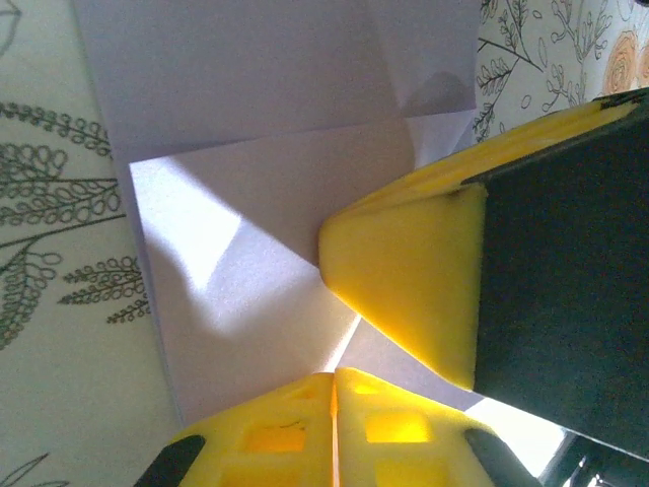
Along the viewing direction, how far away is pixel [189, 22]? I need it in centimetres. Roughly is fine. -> ~6 centimetres
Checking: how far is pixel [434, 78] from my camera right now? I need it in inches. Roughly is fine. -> ~4 inches
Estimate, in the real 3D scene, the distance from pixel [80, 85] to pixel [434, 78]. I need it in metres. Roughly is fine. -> ~0.08 metres
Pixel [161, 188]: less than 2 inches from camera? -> No
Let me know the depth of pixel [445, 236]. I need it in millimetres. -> ~62 millimetres
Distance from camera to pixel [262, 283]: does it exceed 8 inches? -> No
